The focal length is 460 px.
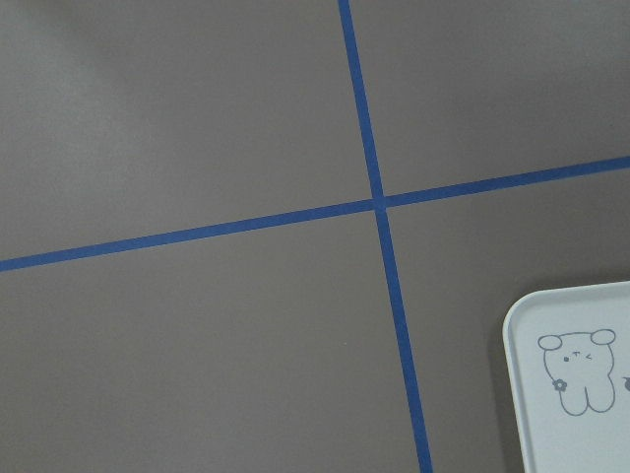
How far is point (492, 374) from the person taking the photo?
1.210ft

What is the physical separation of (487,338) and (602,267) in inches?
4.35

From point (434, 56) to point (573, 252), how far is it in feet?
0.681

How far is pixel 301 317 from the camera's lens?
39.0 cm

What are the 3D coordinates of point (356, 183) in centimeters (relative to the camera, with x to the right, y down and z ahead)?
(3.6, -4.9, 40.2)

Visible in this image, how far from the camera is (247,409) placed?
1.257 ft

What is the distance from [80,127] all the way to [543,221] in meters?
0.427

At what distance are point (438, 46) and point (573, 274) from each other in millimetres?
229

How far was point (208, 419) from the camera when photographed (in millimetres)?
385

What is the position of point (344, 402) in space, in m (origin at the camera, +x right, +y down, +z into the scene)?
(0.023, 0.134, 0.376)

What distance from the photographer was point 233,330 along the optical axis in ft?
1.291

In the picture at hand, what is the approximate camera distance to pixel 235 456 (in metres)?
0.378

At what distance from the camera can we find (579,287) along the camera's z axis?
1.182 feet

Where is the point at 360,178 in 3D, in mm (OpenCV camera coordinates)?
(40, -53, 402)

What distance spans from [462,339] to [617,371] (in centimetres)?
12.1

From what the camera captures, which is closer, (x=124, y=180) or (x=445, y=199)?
(x=445, y=199)

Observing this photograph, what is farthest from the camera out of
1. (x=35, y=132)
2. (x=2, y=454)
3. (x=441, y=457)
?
(x=35, y=132)

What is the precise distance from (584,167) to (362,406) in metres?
0.273

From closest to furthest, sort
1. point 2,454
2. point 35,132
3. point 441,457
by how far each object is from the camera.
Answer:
point 441,457 → point 2,454 → point 35,132

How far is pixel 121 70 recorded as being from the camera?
1.436 ft

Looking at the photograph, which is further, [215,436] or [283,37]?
[283,37]

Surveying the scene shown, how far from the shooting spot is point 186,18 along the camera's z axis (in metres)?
0.439

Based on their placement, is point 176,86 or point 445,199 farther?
point 176,86
